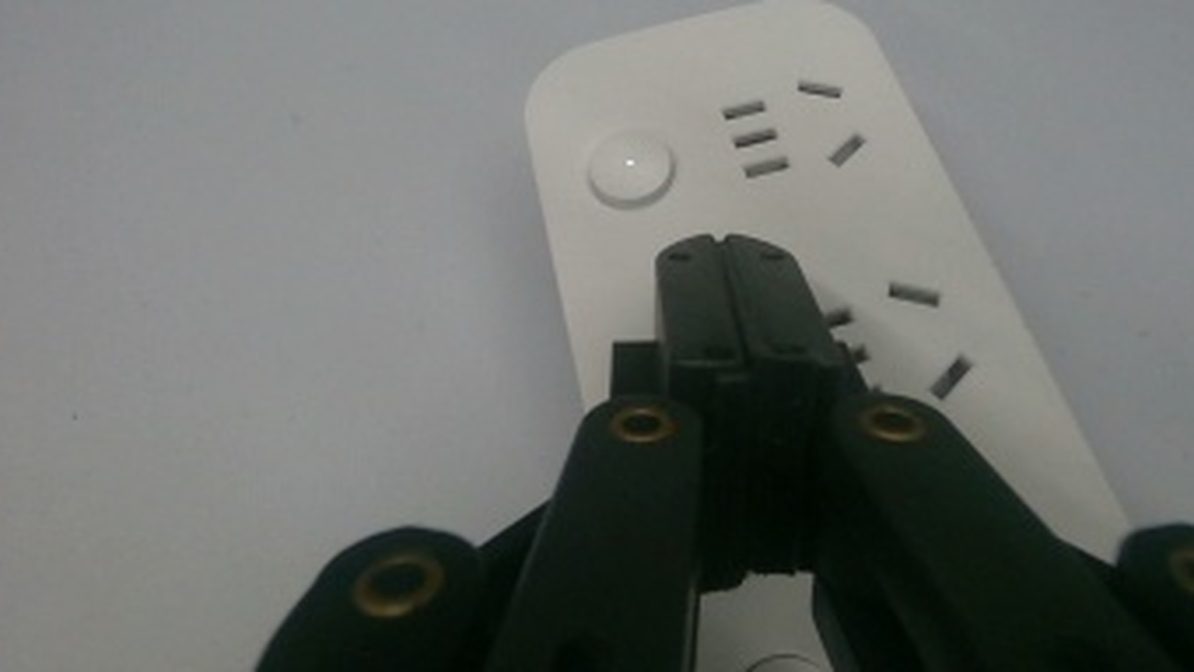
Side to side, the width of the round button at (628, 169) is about 1.4cm.
